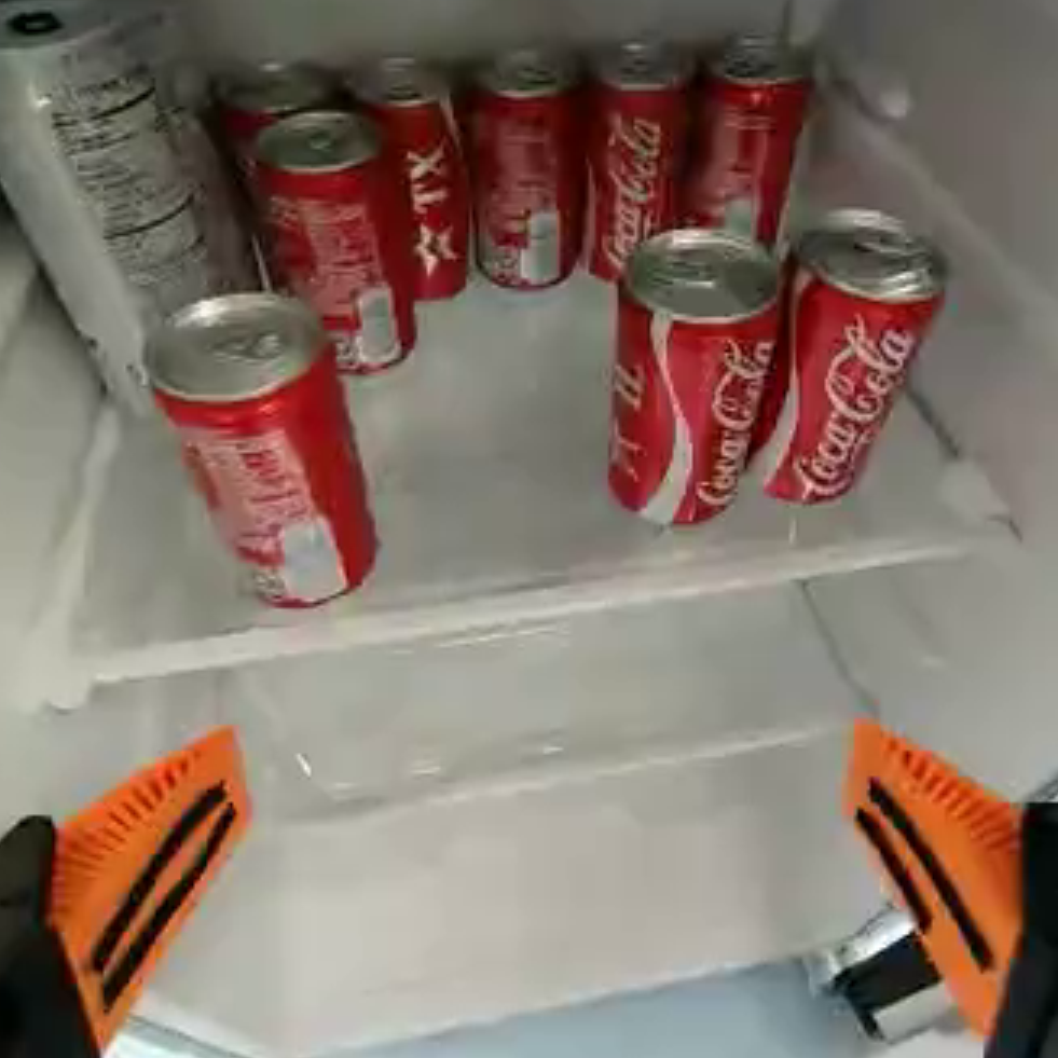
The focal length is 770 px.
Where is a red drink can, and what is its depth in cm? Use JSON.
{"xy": [522, 108], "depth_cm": 36.4}
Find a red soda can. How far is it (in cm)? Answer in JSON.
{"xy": [247, 389], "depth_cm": 22.7}
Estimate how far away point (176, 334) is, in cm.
23.9
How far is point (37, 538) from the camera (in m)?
0.30
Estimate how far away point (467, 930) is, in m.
0.58
